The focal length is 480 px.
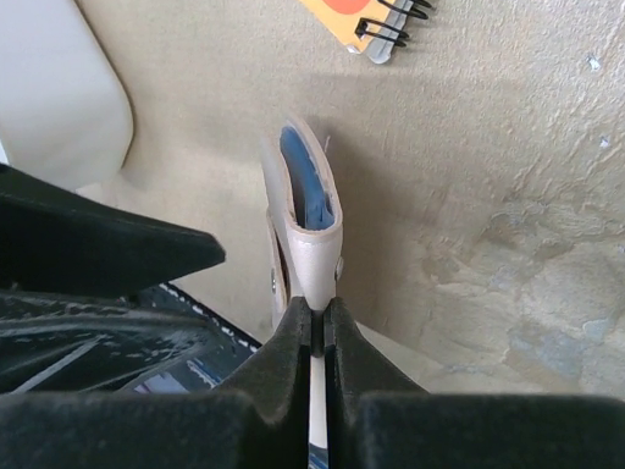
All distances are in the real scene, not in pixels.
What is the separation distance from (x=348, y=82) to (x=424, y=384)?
12.9 centimetres

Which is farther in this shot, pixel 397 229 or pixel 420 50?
pixel 397 229

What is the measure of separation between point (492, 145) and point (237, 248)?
0.17 meters

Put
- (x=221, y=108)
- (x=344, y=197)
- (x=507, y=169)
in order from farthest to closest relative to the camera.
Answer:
(x=221, y=108)
(x=344, y=197)
(x=507, y=169)

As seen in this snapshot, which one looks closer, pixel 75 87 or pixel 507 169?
pixel 507 169

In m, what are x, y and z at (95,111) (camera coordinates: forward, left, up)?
(0.296, 0.132, 0.074)

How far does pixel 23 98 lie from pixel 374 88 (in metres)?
0.21

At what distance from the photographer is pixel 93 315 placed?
136 mm

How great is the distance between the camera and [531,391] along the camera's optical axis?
6.52 inches

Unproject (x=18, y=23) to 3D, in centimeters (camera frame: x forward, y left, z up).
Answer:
(27.9, 16.7, 12.0)

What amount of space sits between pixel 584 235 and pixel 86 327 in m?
0.14

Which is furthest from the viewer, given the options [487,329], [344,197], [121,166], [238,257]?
[121,166]

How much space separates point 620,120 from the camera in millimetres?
117

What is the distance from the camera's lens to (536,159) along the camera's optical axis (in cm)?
13.6

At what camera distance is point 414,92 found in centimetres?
15.7

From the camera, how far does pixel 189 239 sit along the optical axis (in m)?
0.17

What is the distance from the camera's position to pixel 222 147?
254mm

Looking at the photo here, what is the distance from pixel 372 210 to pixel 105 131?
20.1cm

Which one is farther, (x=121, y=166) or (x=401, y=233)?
(x=121, y=166)

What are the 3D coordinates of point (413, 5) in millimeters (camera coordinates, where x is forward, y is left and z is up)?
(145, -30, 69)

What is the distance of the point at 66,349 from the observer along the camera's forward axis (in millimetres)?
139

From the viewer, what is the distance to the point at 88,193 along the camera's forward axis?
17.84 inches

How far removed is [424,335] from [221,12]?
0.538ft
